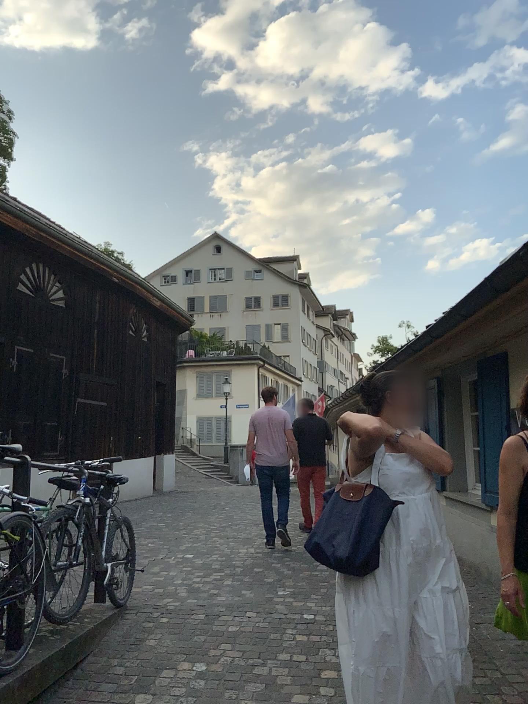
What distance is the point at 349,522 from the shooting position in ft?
7.53

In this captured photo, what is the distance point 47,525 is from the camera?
3.35m

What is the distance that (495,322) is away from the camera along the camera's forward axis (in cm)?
457

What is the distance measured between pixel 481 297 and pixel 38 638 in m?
3.53

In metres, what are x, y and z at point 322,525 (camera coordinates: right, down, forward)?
(0.23, 0.72, 2.41)

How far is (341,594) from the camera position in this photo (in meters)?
2.32

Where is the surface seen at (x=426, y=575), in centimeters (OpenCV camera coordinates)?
(64, 89, 233)

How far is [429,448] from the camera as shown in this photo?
7.93 ft

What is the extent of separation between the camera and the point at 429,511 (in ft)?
7.83

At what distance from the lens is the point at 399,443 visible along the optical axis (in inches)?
94.5

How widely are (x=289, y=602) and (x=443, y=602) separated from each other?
2.48 meters

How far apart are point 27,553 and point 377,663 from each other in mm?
1801

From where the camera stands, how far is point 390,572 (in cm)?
227

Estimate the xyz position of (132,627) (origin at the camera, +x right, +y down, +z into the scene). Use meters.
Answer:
(-0.91, 1.90, 4.04)

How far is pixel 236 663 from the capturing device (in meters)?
3.52
